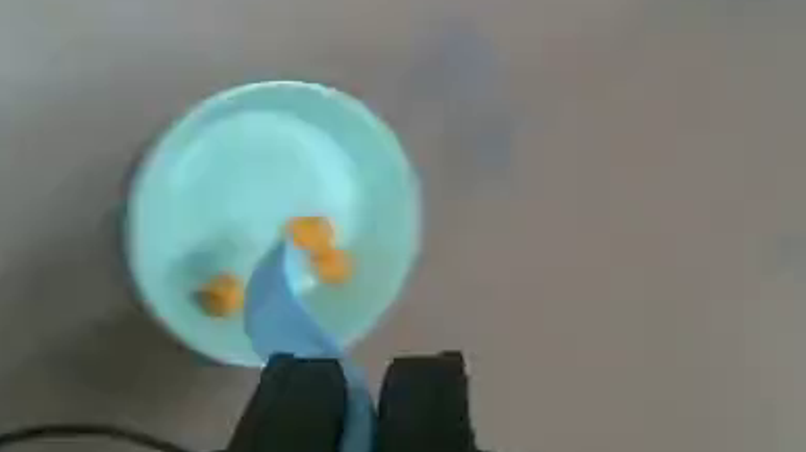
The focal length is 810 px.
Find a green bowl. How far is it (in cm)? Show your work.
Pixel: (259, 155)
Endpoints: (128, 250), (420, 190)
Size in pixels = √((420 - 128)² + (250 - 190)²) = 298 px
Actual size ≈ 12.2 cm
Depth = focal length · actual size / size in pixels = 810 · 12.2 / 298 = 33.2 cm
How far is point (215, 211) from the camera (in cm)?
36.0
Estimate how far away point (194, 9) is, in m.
0.355
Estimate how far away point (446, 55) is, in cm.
40.5
